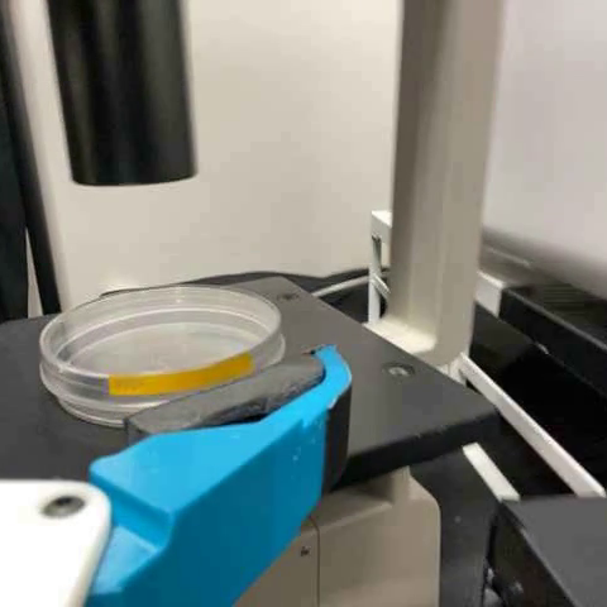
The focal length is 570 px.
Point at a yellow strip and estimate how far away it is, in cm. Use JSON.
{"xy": [178, 377], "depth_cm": 18.8}
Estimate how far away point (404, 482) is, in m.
0.23
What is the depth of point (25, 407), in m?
0.20
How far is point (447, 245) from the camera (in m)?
0.25
